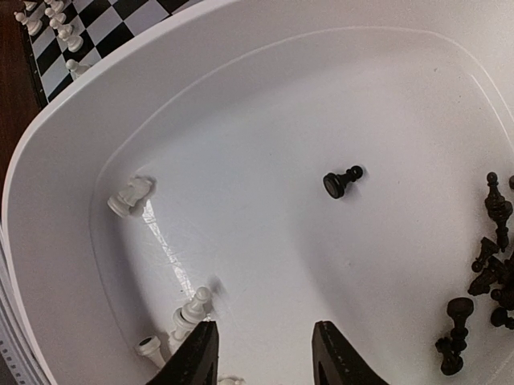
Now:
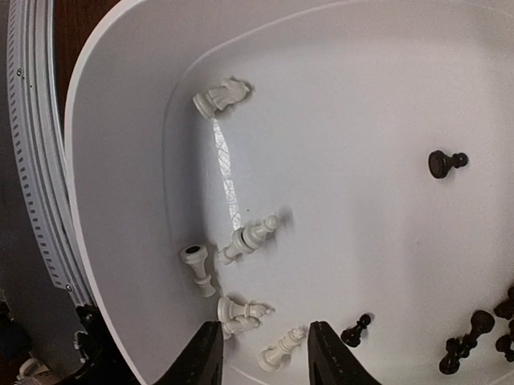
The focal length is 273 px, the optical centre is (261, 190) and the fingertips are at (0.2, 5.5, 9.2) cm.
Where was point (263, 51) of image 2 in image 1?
[153, 146]
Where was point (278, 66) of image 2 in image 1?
[169, 155]
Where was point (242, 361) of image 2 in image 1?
out of view
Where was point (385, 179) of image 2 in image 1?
[291, 218]
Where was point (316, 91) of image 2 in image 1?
[206, 166]
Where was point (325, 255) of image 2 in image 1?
[266, 309]
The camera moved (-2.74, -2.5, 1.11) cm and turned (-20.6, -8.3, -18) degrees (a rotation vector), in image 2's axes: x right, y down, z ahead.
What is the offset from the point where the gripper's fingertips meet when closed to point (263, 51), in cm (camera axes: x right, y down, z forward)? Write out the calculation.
Match in image 1: (153, 146)
Lens distortion: too large to triangulate
Estimated depth ≈ 14.3 cm
Right of the camera ≈ 0.1 cm
Down from the camera ≈ -8.0 cm
Offset = (right, down, depth) - fingertips = (0.1, -8.0, 14.3) - (0.2, 5.5, 9.2) = (-0.1, -13.5, 5.1) cm
Between the fingers? no
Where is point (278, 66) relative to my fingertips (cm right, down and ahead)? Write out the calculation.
Match in image 1: (169, 155)
Lens distortion: too large to triangulate
Estimated depth ≈ 14.8 cm
Right of the camera ≈ 1.0 cm
Down from the camera ≈ -7.2 cm
Offset = (right, down, depth) - fingertips = (1.0, -7.2, 14.8) - (0.2, 5.5, 9.2) = (0.8, -12.7, 5.6) cm
Between the fingers? no
